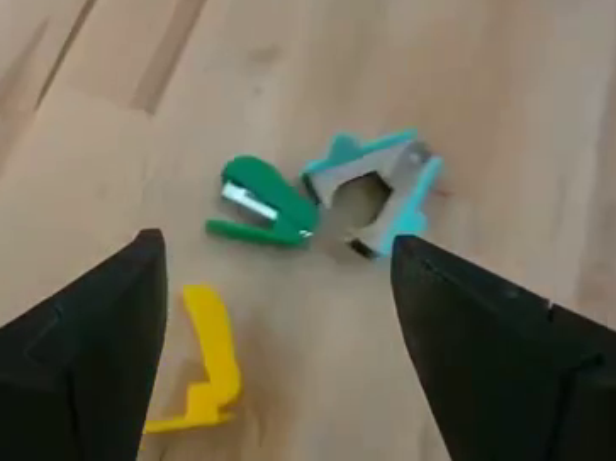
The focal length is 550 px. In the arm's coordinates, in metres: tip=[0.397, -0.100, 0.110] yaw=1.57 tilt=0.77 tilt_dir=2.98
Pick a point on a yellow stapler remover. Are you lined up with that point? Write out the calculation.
Yellow stapler remover: pixel (206, 358)
Spot straight below the gripper: (215, 325)
Error right in the image ≈ -0.003 m
Error up in the image ≈ -0.013 m
Image right, in the arm's axes = (cos(yaw), sin(yaw)) = (cos(1.57), sin(1.57)) = (0.001, 1.000)
Image up, in the arm's axes = (-sin(yaw), cos(yaw)) = (-1.000, 0.001)
Move = error right · image right + error up · image up = -0.003 · (0.001, 1.000) + (-0.013) · (-1.000, 0.001) = (0.013, -0.003) m
Target = tip + move = (0.397, -0.100) + (0.013, -0.003) = (0.410, -0.103) m
Length of the move = √(0.013² + (-0.003)²) = 0.013 m
Lined up (within 0.02 m)? 0.013 < 0.02, so yes
